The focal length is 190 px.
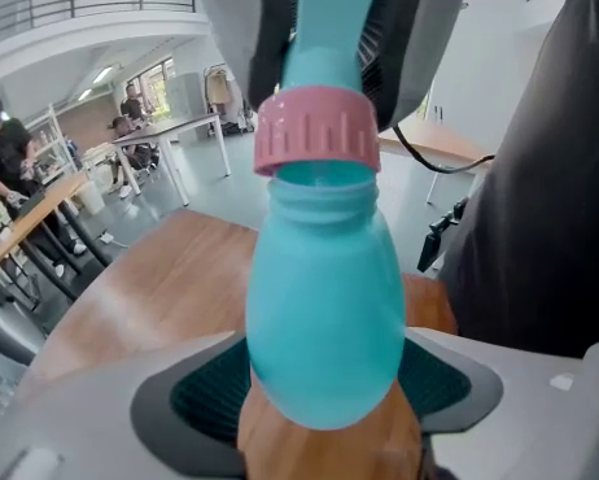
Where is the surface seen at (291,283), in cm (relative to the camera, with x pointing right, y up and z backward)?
(-0.3, -1.6, -7.3)

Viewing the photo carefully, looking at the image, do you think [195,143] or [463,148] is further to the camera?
[195,143]

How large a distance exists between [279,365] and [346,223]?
0.071 meters

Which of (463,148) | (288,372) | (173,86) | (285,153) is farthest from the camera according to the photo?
(173,86)

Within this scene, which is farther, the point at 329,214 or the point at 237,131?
the point at 237,131

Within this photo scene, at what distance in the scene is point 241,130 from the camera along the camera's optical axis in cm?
377.9

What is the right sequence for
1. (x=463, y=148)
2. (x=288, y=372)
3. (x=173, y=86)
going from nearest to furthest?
1. (x=288, y=372)
2. (x=463, y=148)
3. (x=173, y=86)

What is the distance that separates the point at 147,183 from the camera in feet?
8.241

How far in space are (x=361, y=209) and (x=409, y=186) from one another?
2309 mm

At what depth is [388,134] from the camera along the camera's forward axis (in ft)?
2.682

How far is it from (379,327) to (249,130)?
4564 millimetres

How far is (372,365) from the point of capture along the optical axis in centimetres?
7.6

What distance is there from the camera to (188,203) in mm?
1969

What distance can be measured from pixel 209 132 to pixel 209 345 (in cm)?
498.3

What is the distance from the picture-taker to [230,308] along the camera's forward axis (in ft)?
0.837

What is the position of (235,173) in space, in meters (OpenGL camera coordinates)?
(-0.832, 0.847, -2.403)

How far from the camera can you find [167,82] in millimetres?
3438

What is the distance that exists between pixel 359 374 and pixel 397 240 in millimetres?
1489

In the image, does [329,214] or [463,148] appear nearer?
[329,214]

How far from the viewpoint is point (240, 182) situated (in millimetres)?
2214

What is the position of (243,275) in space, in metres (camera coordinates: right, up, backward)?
(-0.087, -0.054, -0.296)

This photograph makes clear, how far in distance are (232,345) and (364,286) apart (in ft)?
0.237

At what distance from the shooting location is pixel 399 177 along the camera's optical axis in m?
2.103
